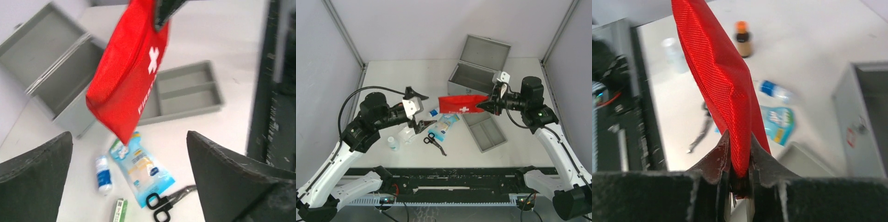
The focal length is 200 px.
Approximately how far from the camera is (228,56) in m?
0.568

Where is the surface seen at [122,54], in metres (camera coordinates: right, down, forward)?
(-0.026, -0.057, 0.200)

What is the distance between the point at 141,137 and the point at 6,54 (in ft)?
1.567

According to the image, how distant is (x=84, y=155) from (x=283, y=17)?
0.671m

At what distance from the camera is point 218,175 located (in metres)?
0.099

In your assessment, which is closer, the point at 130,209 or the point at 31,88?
the point at 130,209

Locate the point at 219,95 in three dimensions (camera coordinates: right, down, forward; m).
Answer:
(0.167, -0.035, 0.482)

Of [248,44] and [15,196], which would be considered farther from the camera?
[248,44]

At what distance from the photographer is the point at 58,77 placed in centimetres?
57.9

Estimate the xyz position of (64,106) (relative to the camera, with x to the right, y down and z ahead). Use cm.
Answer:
(-27.1, -1.4, 62.6)

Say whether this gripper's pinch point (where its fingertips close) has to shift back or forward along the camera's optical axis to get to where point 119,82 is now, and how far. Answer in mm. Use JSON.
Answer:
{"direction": "forward", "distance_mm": 49}

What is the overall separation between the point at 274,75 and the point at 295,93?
2.75 inches

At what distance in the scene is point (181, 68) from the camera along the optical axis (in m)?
0.556

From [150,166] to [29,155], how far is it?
38.8 centimetres

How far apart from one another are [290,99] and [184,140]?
253mm

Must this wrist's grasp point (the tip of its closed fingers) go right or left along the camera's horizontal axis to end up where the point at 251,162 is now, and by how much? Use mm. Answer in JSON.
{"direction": "right", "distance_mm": 59}

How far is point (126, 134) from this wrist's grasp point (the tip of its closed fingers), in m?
0.118

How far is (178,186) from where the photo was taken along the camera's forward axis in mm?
438

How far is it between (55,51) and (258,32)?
59.5 centimetres

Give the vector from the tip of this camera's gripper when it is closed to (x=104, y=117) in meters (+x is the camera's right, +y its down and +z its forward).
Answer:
(-0.033, -0.012, 0.065)

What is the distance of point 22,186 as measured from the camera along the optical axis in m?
0.077

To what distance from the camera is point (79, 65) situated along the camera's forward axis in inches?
24.22

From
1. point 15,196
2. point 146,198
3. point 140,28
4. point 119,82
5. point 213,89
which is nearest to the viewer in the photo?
point 15,196

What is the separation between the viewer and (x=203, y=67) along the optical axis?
0.552 meters

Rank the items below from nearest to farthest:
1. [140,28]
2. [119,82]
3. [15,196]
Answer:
1. [15,196]
2. [119,82]
3. [140,28]

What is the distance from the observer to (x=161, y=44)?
0.284m

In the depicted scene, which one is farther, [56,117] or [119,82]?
[56,117]
